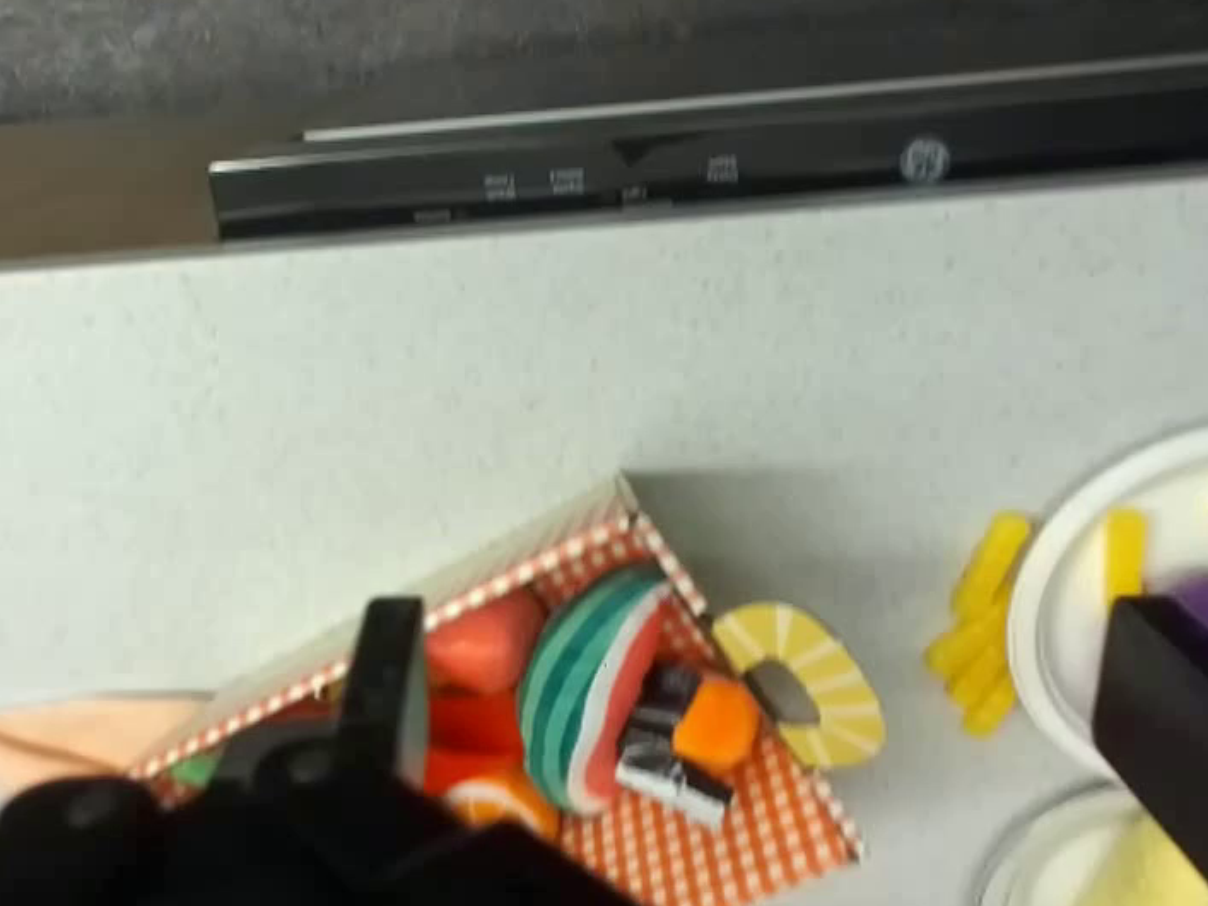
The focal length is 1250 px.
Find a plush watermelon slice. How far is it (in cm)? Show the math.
Position in the image: (574, 694)
Endpoints: (532, 658), (640, 700)
Span in pixels = √((640 − 532)² + (700 − 658)²) = 116 px
Physical span ≈ 5.0 cm
Distance from the camera = focal length × physical span ÷ span in pixels = 1250 × 5.0 ÷ 116 = 53.9 cm
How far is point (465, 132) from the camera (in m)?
0.58
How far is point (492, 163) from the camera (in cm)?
56.3
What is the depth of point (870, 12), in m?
1.23
